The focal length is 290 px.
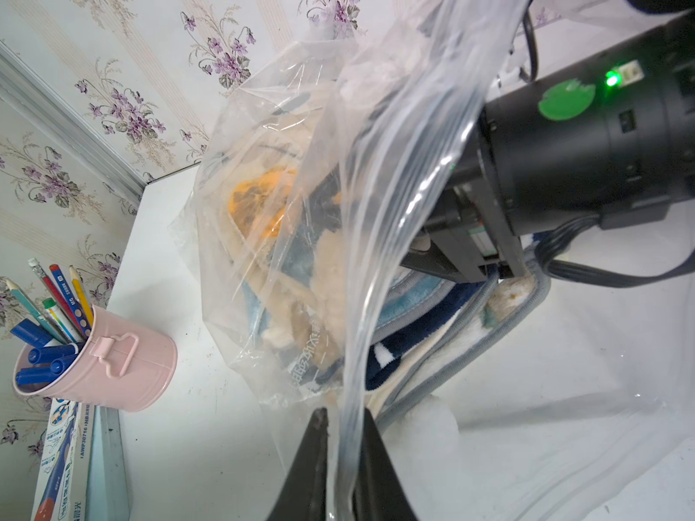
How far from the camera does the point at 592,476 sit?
221 millimetres

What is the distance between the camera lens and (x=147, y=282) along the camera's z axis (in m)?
0.47

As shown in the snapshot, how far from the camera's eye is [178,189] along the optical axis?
1.888 ft

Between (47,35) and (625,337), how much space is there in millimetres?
829

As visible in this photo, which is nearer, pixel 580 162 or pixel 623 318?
pixel 580 162

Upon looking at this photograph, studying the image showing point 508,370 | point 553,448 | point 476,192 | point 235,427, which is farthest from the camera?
point 235,427

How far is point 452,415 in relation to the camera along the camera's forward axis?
10.42 inches

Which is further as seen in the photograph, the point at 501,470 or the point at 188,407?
the point at 188,407

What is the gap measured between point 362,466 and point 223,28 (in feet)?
2.03

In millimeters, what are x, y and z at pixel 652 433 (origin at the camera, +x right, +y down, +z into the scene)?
(229, 122, 223)

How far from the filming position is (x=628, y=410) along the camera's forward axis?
0.765ft

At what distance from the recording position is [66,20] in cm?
43.6

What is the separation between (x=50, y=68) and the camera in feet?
1.55

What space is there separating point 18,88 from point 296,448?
2.161ft

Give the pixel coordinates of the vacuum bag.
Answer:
(382, 157)

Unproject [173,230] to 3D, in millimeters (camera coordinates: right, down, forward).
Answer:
(-307, -50, 508)

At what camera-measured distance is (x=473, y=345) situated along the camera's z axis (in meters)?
0.28

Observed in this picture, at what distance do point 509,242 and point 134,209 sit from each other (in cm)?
76.8
